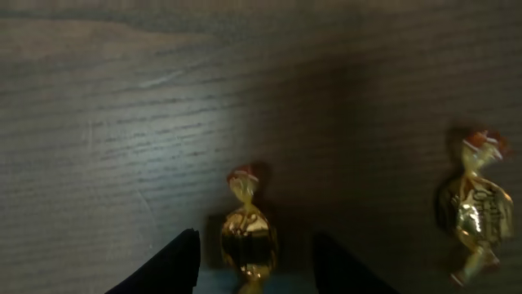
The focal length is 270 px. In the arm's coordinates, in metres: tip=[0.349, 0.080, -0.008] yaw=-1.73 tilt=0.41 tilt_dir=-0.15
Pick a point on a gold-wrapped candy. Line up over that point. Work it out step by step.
Gold-wrapped candy: pixel (249, 239)
Going straight down, the gripper lands at: (260, 231)
Gap right in the image: about -0.003 m
Gap up in the image: about 0.001 m
Image right, in the arm's axes = (cos(yaw), sin(yaw)) = (cos(-1.73), sin(-1.73)) = (-0.159, -0.987)
Image up, in the arm's axes = (-sin(yaw), cos(yaw)) = (0.987, -0.159)
Move = gap right * image right + gap up * image up = -0.003 * (-0.159, -0.987) + 0.001 * (0.987, -0.159) = (0.001, 0.003) m
Target = tip + move = (0.349, 0.080) + (0.001, 0.003) = (0.350, 0.083) m
Length of the move = sqrt(0.001^2 + 0.003^2) = 0.003 m
Already lined up (within 0.02 m)? 0.003 < 0.02, so yes
